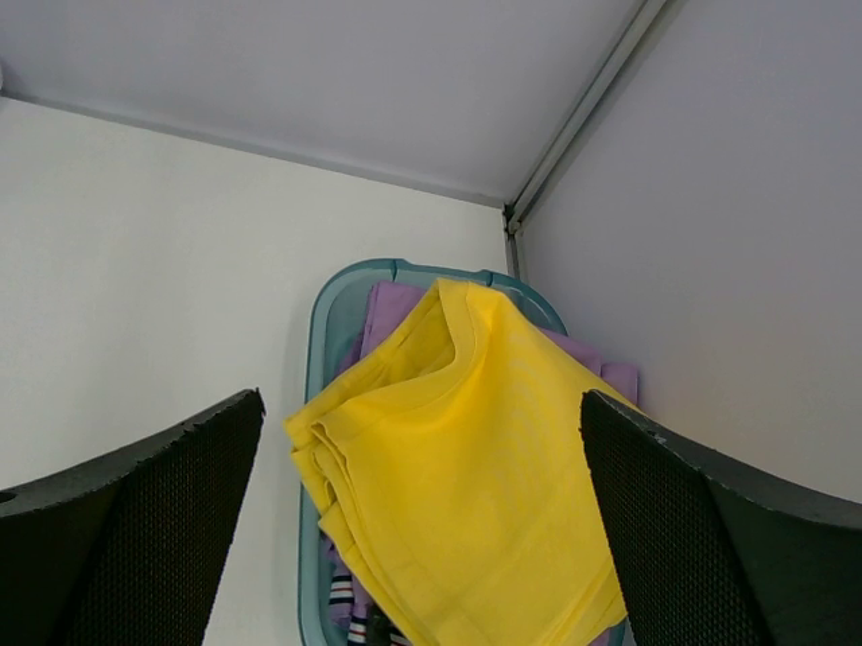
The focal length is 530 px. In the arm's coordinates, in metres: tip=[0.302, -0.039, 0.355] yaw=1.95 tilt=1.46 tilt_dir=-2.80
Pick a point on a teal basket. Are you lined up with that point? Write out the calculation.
Teal basket: at (318, 337)
Spot straight below the gripper: (308, 556)
Gap right in the picture ≈ -0.013 m
Gap up in the picture ≈ 0.170 m
Picture right, in the arm's axes = (cos(yaw), sin(yaw)) = (cos(1.95), sin(1.95)) = (-0.370, 0.929)
Picture up, in the arm's axes = (-sin(yaw), cos(yaw)) = (-0.929, -0.370)
Move = gap right * picture right + gap up * picture up = -0.013 * (-0.370, 0.929) + 0.170 * (-0.929, -0.370) = (-0.153, -0.075) m
Target = tip + move = (0.302, -0.039) + (-0.153, -0.075) = (0.149, -0.114) m
Length of the move = sqrt((-0.153)^2 + (-0.075)^2) = 0.170 m
Lined up (within 0.02 m)? 0.170 >= 0.02, so no
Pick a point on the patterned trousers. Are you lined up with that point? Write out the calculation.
Patterned trousers: at (353, 592)
Spot straight below the gripper: (308, 556)
Gap right in the picture ≈ 0.039 m
Gap up in the picture ≈ -0.018 m
Picture right, in the arm's axes = (cos(yaw), sin(yaw)) = (cos(1.95), sin(1.95)) = (-0.370, 0.929)
Picture up, in the arm's axes = (-sin(yaw), cos(yaw)) = (-0.929, -0.370)
Move = gap right * picture right + gap up * picture up = 0.039 * (-0.370, 0.929) + (-0.018) * (-0.929, -0.370) = (0.002, 0.043) m
Target = tip + move = (0.302, -0.039) + (0.002, 0.043) = (0.304, 0.004) m
Length of the move = sqrt(0.002^2 + 0.043^2) = 0.043 m
Lined up (within 0.02 m)? 0.043 >= 0.02, so no
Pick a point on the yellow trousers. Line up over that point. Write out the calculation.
Yellow trousers: at (458, 471)
Spot straight below the gripper: (308, 556)
Gap right in the picture ≈ 0.105 m
Gap up in the picture ≈ 0.065 m
Picture right, in the arm's axes = (cos(yaw), sin(yaw)) = (cos(1.95), sin(1.95)) = (-0.370, 0.929)
Picture up, in the arm's axes = (-sin(yaw), cos(yaw)) = (-0.929, -0.370)
Move = gap right * picture right + gap up * picture up = 0.105 * (-0.370, 0.929) + 0.065 * (-0.929, -0.370) = (-0.099, 0.073) m
Target = tip + move = (0.302, -0.039) + (-0.099, 0.073) = (0.203, 0.034) m
Length of the move = sqrt((-0.099)^2 + 0.073^2) = 0.123 m
Lined up before the move (within 0.02 m)? 0.123 >= 0.02, so no
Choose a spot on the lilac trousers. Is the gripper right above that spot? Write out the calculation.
Lilac trousers: at (391, 300)
Spot straight below the gripper: (308, 556)
Gap right in the picture ≈ 0.047 m
Gap up in the picture ≈ 0.221 m
Picture right, in the arm's axes = (cos(yaw), sin(yaw)) = (cos(1.95), sin(1.95)) = (-0.370, 0.929)
Picture up, in the arm's axes = (-sin(yaw), cos(yaw)) = (-0.929, -0.370)
Move = gap right * picture right + gap up * picture up = 0.047 * (-0.370, 0.929) + 0.221 * (-0.929, -0.370) = (-0.223, -0.038) m
Target = tip + move = (0.302, -0.039) + (-0.223, -0.038) = (0.079, -0.077) m
Length of the move = sqrt((-0.223)^2 + (-0.038)^2) = 0.226 m
Lined up (within 0.02 m)? 0.226 >= 0.02, so no
